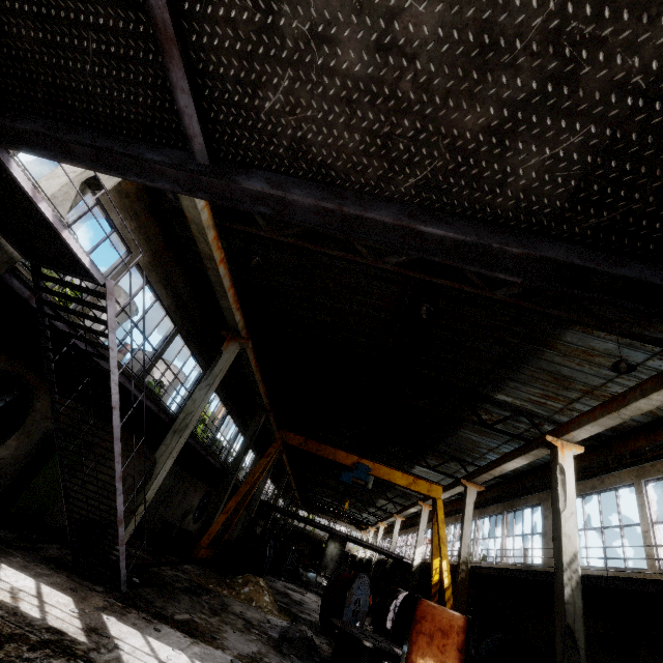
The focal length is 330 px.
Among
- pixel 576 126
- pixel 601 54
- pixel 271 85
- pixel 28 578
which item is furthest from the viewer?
pixel 28 578

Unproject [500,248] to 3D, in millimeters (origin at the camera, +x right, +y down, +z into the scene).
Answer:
(999, -492, 1955)

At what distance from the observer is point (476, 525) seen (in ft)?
74.0

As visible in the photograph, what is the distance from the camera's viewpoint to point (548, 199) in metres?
1.82

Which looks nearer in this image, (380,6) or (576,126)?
(380,6)

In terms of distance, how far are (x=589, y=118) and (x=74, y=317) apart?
449 inches

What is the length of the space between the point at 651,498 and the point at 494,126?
49.2 feet

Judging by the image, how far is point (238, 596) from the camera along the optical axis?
11344 millimetres

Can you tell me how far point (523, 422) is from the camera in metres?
14.6

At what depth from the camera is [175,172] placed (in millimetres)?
2408

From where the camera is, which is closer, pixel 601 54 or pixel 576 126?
pixel 601 54

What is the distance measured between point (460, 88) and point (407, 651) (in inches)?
267

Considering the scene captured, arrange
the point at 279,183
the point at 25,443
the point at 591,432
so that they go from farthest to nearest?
the point at 591,432 > the point at 25,443 > the point at 279,183

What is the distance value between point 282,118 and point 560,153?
151 cm

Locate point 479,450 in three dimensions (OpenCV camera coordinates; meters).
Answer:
(8.28, 6.65, 18.59)

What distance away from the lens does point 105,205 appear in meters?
9.15

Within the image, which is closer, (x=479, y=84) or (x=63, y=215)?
(x=479, y=84)

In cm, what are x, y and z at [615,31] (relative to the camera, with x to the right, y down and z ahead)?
(109, -115, 127)

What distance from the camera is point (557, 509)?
33.6 feet

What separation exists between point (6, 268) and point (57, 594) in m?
5.74

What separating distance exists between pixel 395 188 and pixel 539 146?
760mm

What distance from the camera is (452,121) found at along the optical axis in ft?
5.52

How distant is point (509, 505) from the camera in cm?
1917
